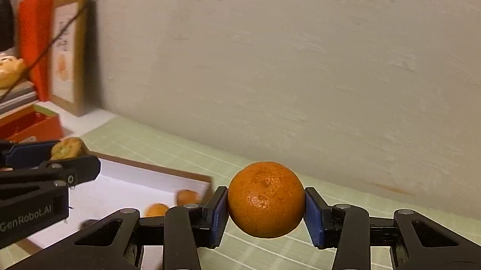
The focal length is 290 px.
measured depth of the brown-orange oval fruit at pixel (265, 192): 12.4 cm
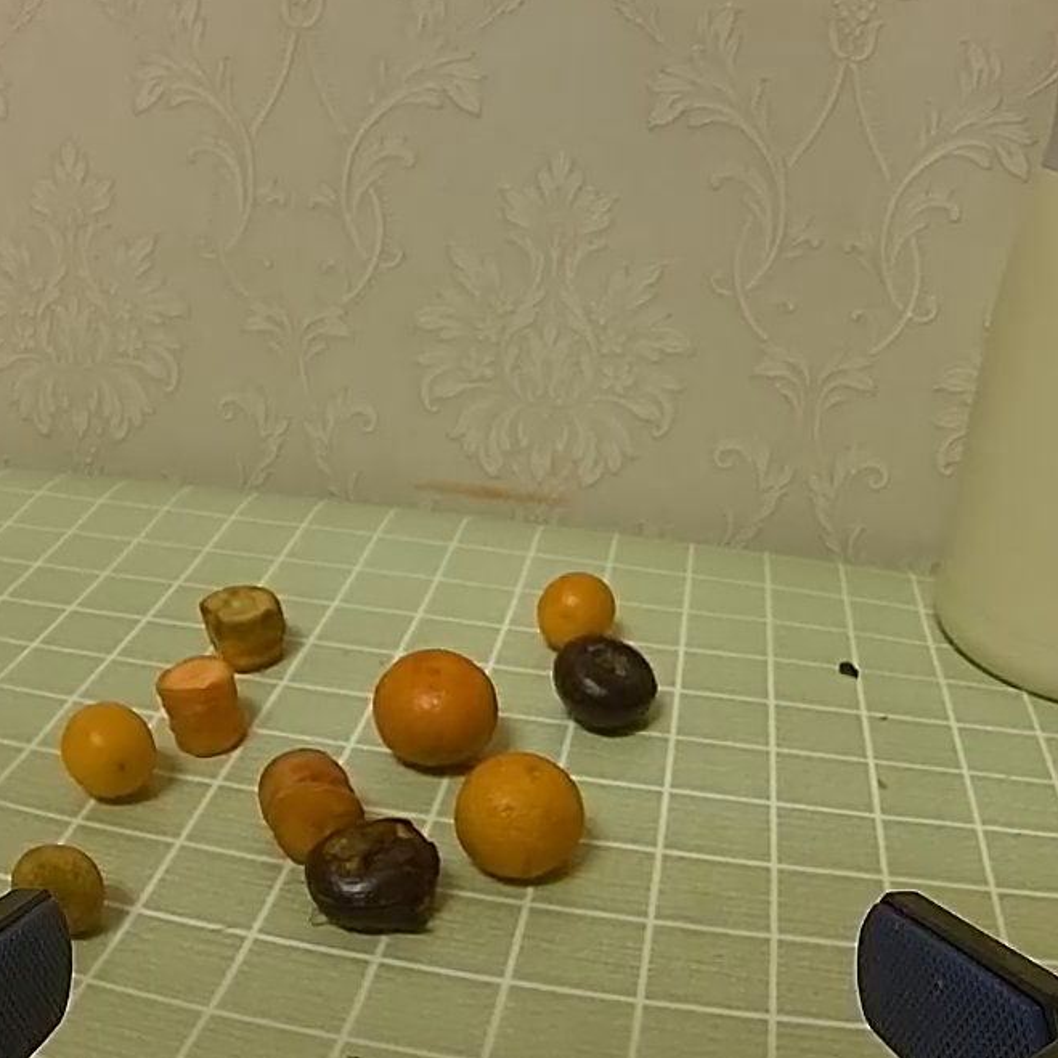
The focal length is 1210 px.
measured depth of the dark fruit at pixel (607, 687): 44.7 cm
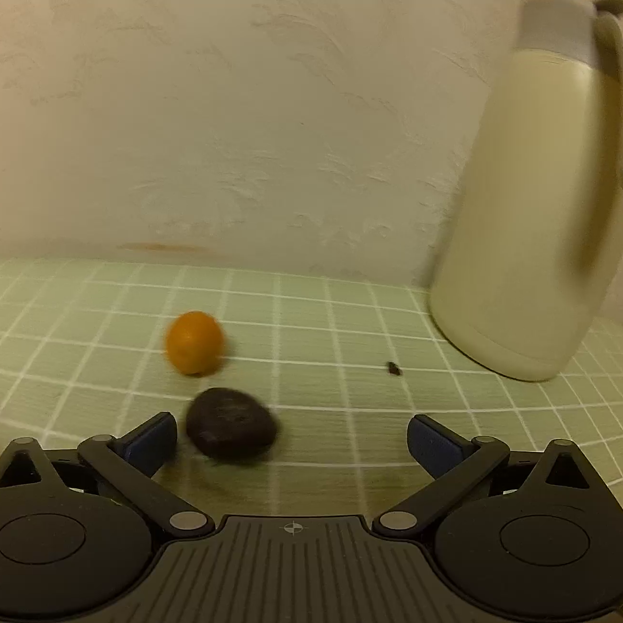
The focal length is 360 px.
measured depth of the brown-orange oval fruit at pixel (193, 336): 17.9 cm
